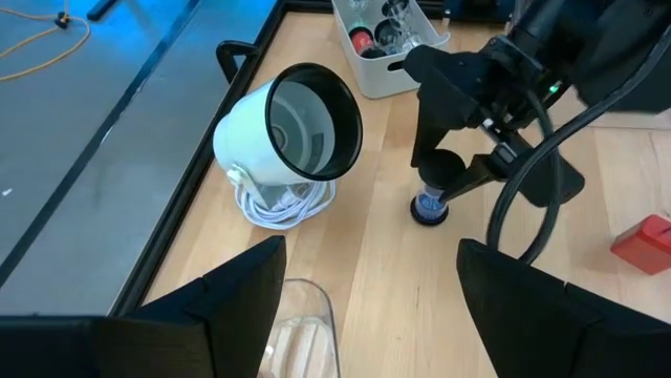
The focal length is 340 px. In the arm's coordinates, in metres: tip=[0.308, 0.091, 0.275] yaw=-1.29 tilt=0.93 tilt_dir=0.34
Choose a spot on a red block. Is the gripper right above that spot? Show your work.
Red block: at (642, 246)
Where the gripper would land: (373, 362)
Gap right in the picture ≈ 0.281 m
Gap up in the picture ≈ 0.098 m
Picture right, in the arm's axes = (cos(yaw), sin(yaw)) = (cos(-1.29), sin(-1.29)) = (0.277, -0.961)
Picture up, in the arm's axes = (-sin(yaw), cos(yaw)) = (0.961, 0.277)
Move = gap right · picture right + gap up · picture up = 0.281 · (0.277, -0.961) + 0.098 · (0.961, 0.277) = (0.172, -0.243) m
Goal = tip + move = (0.308, 0.091) + (0.172, -0.243) = (0.480, -0.152) m
Distance to move = √(0.172² + (-0.243)²) = 0.298 m
Lined up (within 0.02 m)? 0.298 ≥ 0.02, so no
